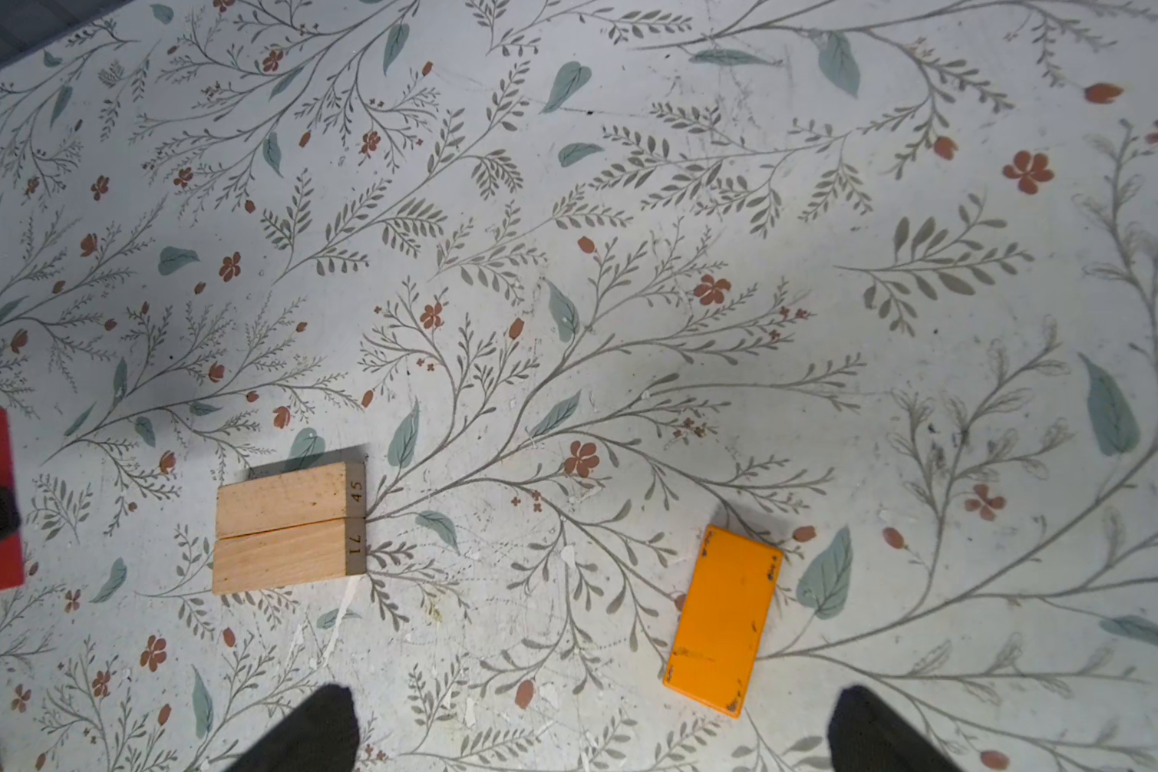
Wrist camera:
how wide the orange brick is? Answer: Approximately 29 millimetres.
